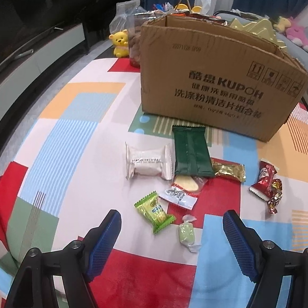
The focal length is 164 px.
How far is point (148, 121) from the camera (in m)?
0.26
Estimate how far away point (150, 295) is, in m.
0.15
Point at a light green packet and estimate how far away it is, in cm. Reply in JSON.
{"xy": [154, 211], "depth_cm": 18.4}
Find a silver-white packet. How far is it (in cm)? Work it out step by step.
Location: (148, 161)
Opposite edges: (125, 160), (172, 161)
Span in pixels = sqrt((172 - 125)^2 + (161 - 160)^2) = 47 px
Actual span: about 5.9 cm
Distance from the camera = focal length * actual span / span in pixels = 164 * 5.9 / 47 = 20.6 cm
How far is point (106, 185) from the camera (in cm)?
20.7
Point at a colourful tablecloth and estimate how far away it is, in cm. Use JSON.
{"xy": [73, 137], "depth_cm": 24.1}
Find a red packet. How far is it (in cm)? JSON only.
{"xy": [264, 180], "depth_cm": 20.7}
